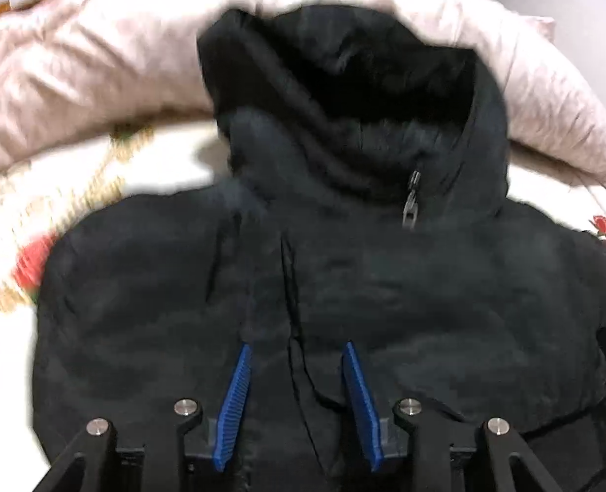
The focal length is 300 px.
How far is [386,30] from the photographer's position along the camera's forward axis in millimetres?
271

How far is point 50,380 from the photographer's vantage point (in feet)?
0.29

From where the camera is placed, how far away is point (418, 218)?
0.688 feet

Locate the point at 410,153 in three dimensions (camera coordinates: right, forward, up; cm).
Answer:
(10.7, 28.0, 9.3)

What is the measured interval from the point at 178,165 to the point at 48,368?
0.783 feet

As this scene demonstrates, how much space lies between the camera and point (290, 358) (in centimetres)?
11.5

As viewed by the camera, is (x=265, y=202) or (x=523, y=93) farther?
(x=523, y=93)

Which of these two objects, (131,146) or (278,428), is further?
(131,146)

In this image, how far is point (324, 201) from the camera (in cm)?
20.2

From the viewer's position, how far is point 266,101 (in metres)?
0.21

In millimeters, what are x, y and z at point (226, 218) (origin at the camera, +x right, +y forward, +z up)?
(-39, 153, 15)

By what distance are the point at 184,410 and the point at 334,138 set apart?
0.624 feet

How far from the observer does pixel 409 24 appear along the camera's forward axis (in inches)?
12.13

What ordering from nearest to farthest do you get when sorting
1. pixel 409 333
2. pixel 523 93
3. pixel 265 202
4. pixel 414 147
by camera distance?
pixel 409 333 < pixel 265 202 < pixel 414 147 < pixel 523 93

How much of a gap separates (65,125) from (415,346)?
0.44 metres

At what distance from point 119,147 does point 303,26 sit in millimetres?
254

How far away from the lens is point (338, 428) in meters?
0.10

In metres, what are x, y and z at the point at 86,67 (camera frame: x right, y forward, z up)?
(-0.255, 0.246, 0.223)

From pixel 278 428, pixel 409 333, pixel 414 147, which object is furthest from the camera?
pixel 414 147

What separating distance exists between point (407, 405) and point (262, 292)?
3.15 inches

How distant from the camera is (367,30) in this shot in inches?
10.73

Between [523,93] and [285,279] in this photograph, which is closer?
[285,279]

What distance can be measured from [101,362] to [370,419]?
0.357ft
